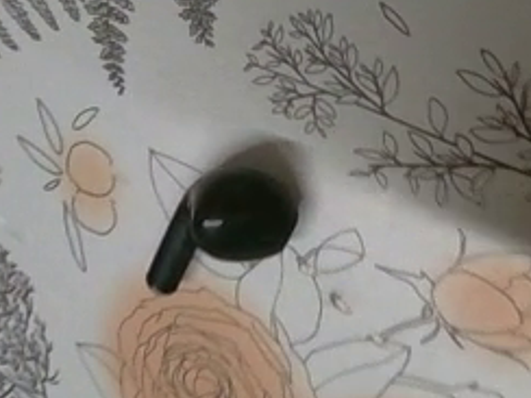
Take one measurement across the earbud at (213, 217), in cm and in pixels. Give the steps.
Real span ≈ 1.3 cm
Edges: (200, 181), (229, 260)
Apparent span = sqrt((229 - 200)^2 + (260 - 181)^2) = 84 px
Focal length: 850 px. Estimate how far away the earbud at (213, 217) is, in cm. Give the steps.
Distance = focal length * real span / apparent span = 850 * 1.3 / 84 = 13.2 cm
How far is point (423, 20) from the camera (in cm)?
11.7
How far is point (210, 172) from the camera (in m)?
0.14
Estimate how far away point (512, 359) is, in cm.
12.6
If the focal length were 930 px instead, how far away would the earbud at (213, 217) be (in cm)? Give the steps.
Distance = focal length * real span / apparent span = 930 * 1.3 / 84 = 14.4 cm
